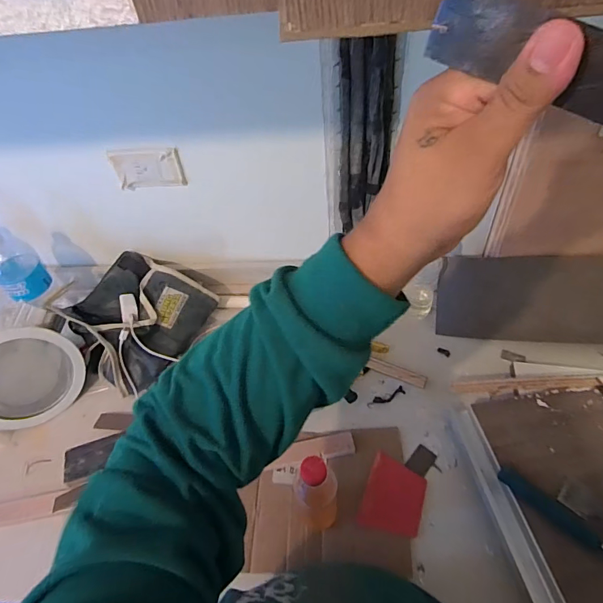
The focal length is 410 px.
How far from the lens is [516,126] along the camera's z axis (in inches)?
7.24

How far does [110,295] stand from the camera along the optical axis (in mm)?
809

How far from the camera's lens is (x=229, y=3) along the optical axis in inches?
8.04

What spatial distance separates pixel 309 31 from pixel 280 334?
0.164 m

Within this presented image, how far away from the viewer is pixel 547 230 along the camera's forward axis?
0.691 metres

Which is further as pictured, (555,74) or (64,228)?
(64,228)

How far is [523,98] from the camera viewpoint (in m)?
0.180

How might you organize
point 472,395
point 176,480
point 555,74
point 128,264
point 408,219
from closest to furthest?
1. point 555,74
2. point 408,219
3. point 176,480
4. point 472,395
5. point 128,264

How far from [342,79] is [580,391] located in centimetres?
60.4

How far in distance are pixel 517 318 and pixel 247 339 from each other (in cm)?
63.3

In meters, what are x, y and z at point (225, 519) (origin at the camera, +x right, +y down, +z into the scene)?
(-0.055, 0.159, 0.296)

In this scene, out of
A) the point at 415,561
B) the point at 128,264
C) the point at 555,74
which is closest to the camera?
the point at 555,74

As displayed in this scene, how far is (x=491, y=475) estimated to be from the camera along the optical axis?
57.7 cm

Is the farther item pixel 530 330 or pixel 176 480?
pixel 530 330

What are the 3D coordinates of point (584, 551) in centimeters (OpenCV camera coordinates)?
(34.8, 30.8, 50.0)

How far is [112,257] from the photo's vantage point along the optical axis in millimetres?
908

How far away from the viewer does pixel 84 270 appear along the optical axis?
2.872 ft

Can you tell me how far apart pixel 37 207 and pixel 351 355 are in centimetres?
84.2

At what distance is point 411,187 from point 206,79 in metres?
0.754

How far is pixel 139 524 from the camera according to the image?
0.829 feet

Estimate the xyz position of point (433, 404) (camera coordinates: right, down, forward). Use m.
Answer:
(0.226, 0.176, 0.697)

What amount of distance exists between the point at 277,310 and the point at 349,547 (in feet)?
1.533

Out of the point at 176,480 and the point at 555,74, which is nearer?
the point at 555,74
